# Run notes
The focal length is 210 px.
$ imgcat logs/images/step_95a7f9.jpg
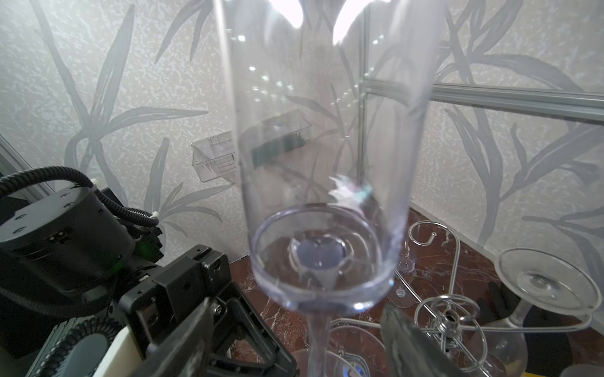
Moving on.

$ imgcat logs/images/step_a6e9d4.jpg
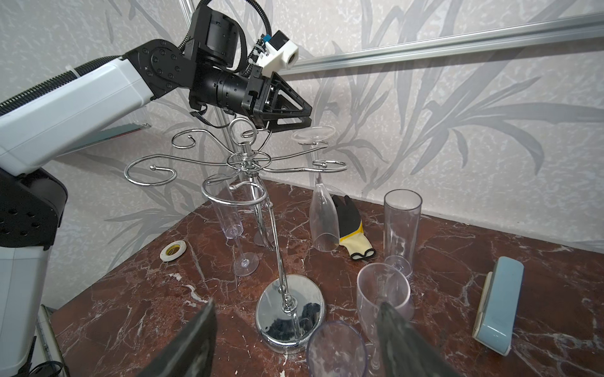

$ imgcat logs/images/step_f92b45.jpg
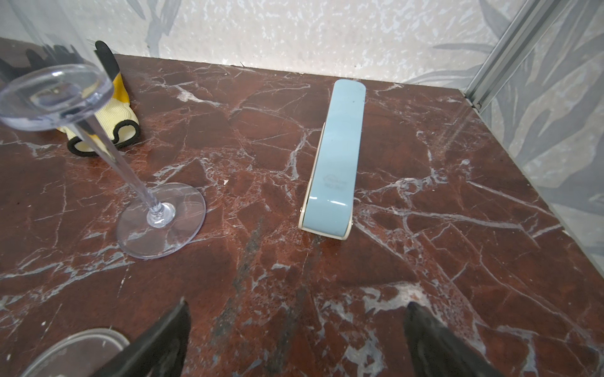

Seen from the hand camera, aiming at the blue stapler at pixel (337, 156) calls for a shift up.
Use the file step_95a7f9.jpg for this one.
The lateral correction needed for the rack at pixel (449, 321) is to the right.
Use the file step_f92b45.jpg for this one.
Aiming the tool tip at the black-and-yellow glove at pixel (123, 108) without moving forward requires 8.0 inches to the left and 2.2 inches up.
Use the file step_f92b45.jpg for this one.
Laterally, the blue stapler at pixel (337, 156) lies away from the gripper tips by 1.4 inches to the right.
